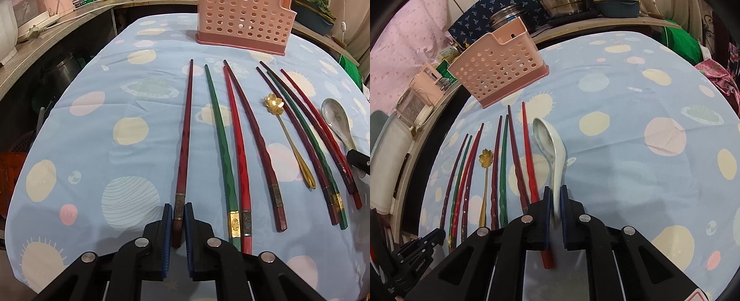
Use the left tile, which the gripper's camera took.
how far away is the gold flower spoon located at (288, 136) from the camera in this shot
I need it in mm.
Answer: 167 millimeters
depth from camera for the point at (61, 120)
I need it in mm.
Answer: 173 millimeters
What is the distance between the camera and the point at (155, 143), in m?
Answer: 0.155 meters
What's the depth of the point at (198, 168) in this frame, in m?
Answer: 0.144 meters
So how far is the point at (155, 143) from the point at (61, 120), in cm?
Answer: 12.9 centimeters
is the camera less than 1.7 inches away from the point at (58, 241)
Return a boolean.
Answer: false
